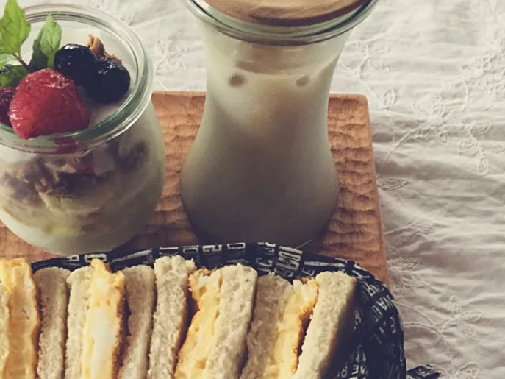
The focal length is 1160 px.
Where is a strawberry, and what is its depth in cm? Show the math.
Pixel: (46, 105)
Edges: (10, 106), (84, 105)
Apparent span = √((84 − 10)² + (106 − 105)²) = 74 px
True span ≈ 2.5 cm
Distance = focal length × true span / apparent span = 1160 × 2.5 / 74 = 39.2 cm
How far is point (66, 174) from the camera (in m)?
0.42
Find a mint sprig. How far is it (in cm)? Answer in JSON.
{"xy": [12, 46], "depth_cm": 39.9}
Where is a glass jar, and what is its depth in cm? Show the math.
Pixel: (264, 126)
Edges: (253, 238), (273, 26)
Apparent span = √((273 − 253)² + (238 − 26)²) = 213 px
True span ≈ 8.0 cm
Distance = focal length × true span / apparent span = 1160 × 8.0 / 213 = 43.6 cm
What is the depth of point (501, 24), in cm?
57.7
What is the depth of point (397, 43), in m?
0.57
